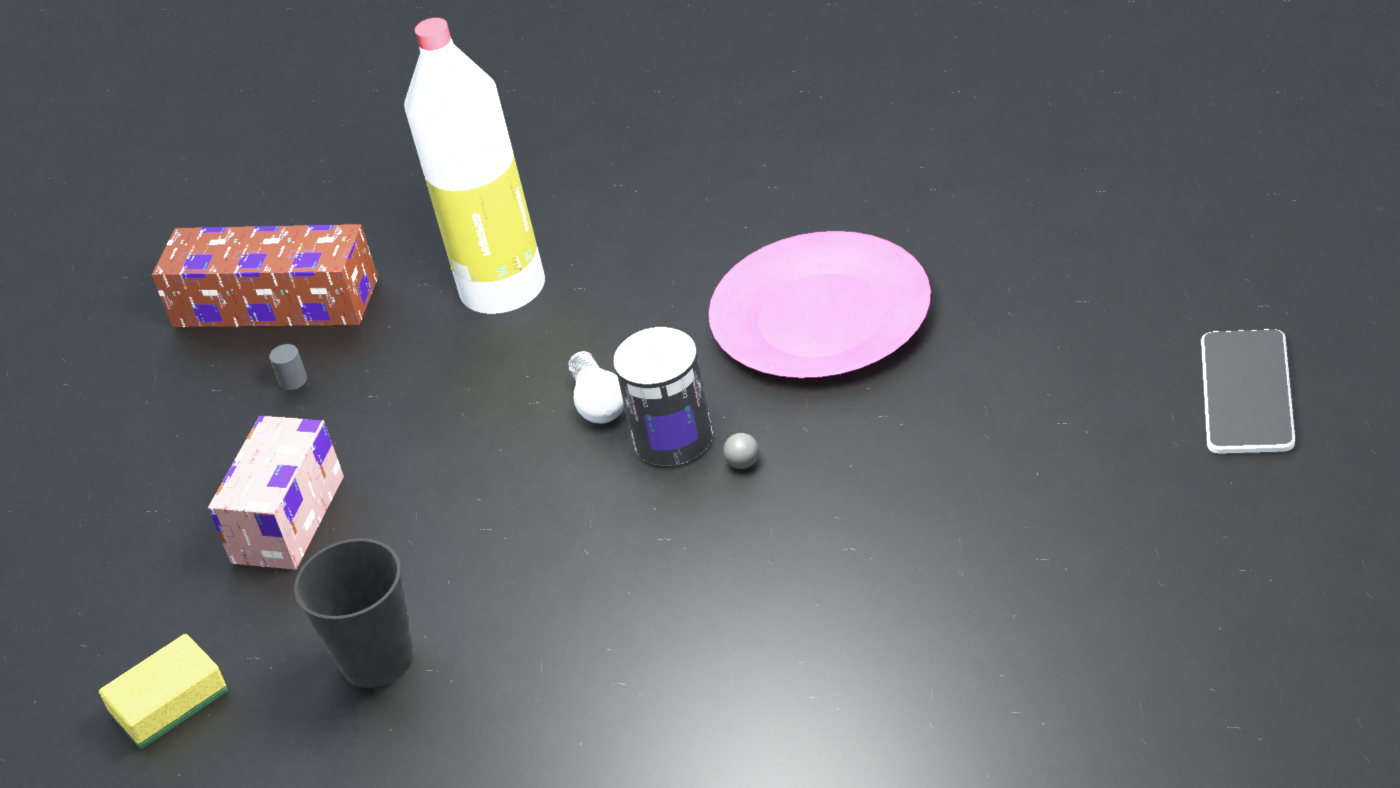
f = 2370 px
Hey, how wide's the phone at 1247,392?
The span of the phone at 1247,392 from edge to edge is 0.07m.
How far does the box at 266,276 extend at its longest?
In the real world, the longest dimension of the box at 266,276 is about 0.22m.
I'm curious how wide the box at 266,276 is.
A grasp on the box at 266,276 requires a jaw opening of about 0.10m.
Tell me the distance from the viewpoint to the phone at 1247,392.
From the lens, the phone at 1247,392 is about 2.10m away.
